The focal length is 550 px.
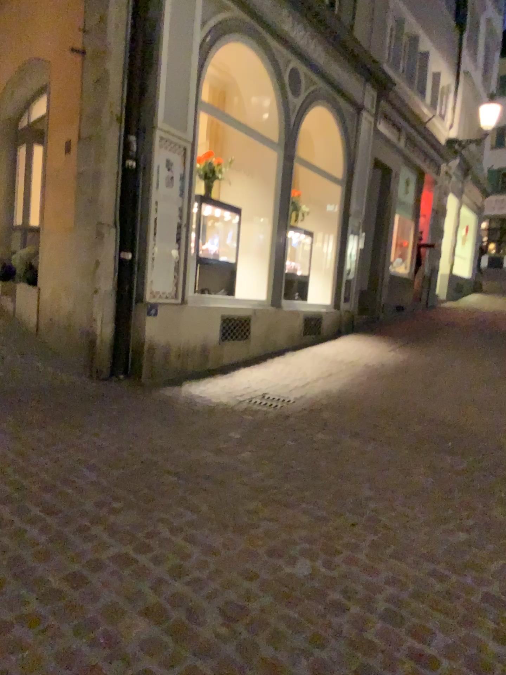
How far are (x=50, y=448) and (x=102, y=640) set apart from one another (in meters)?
1.66

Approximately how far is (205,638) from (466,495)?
195cm

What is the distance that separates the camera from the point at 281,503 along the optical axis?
282 cm

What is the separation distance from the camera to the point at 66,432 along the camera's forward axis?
11.5ft

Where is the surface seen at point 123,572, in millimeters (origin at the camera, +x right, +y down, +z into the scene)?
(-483, 911, 2086)

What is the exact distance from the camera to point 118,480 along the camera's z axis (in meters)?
2.88

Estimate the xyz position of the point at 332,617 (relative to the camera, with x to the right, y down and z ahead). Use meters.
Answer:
(0.29, 1.03, 1.99)

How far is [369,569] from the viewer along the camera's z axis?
2322 millimetres

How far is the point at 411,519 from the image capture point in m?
2.81

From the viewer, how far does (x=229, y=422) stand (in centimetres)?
413

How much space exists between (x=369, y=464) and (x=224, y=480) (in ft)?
3.29

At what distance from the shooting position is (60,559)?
6.98ft

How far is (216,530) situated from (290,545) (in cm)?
34

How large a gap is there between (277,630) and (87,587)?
2.24ft

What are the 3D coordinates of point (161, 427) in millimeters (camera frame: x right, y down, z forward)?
(-631, 670, 3828)

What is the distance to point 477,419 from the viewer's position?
4750mm

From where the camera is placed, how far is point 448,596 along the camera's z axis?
2.22 meters
